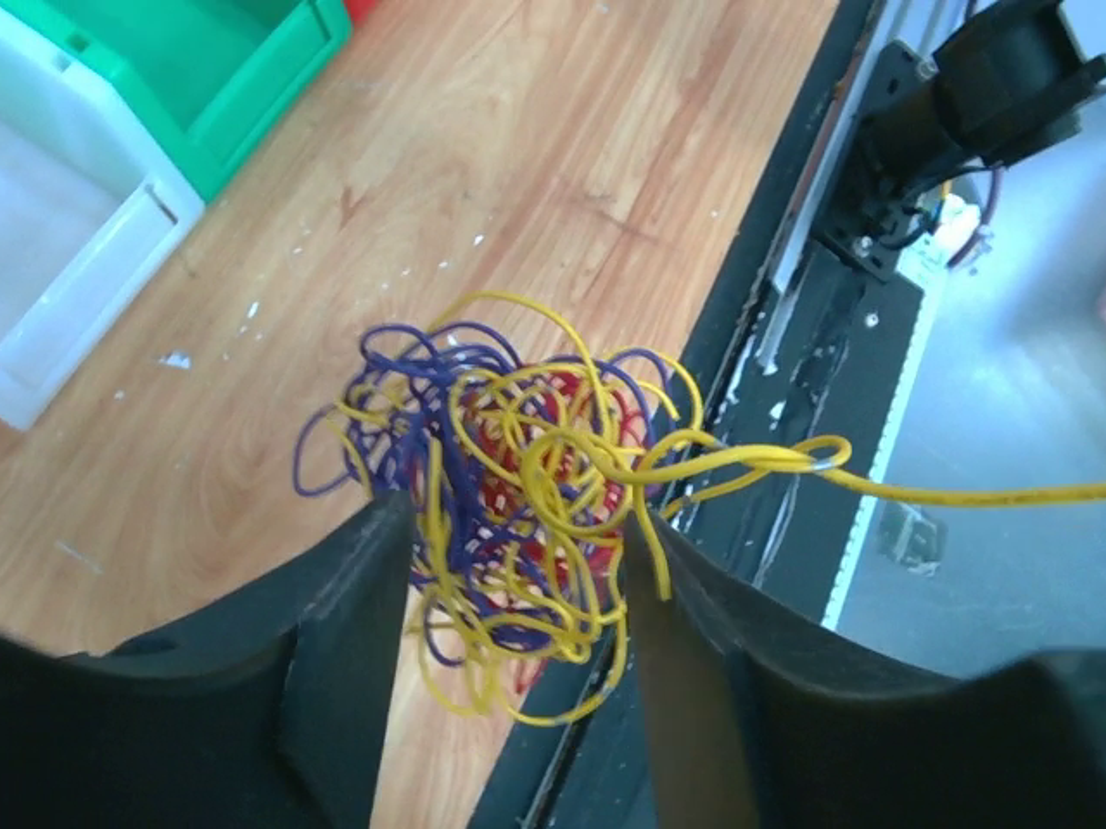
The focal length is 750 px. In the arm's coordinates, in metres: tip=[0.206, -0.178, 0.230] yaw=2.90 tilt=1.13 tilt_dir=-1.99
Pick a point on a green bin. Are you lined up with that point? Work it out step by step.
Green bin: at (208, 64)
Spot straight below the gripper: (352, 556)
Offset right in the picture ≈ -0.090 m
Offset up in the picture ≈ 0.235 m
Picture right, in the arm's axes = (cos(yaw), sin(yaw)) = (cos(2.90), sin(2.90)) = (-0.971, 0.239)
Picture up, in the arm's axes = (-sin(yaw), cos(yaw)) = (-0.239, -0.971)
Move = offset right · picture right + offset up · picture up = -0.090 · (-0.971, 0.239) + 0.235 · (-0.239, -0.971) = (0.031, -0.250) m
New position = tip + move = (0.206, -0.178) + (0.031, -0.250) = (0.237, -0.428) m
Distance to move = √(0.031² + (-0.250)²) = 0.252 m
Lined up (within 0.02 m)? 0.252 ≥ 0.02, so no
